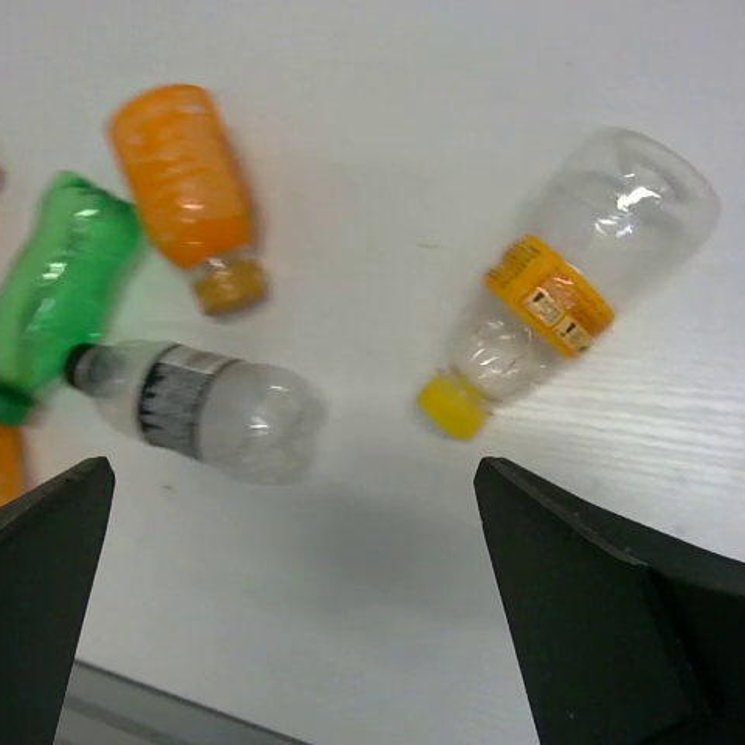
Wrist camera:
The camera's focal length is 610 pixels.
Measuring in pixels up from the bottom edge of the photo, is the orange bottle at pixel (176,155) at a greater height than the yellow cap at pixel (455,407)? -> yes
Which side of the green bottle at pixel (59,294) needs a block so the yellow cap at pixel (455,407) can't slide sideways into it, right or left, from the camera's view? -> right
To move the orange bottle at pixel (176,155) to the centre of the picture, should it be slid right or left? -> right
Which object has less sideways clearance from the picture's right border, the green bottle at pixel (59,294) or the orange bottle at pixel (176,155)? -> the orange bottle
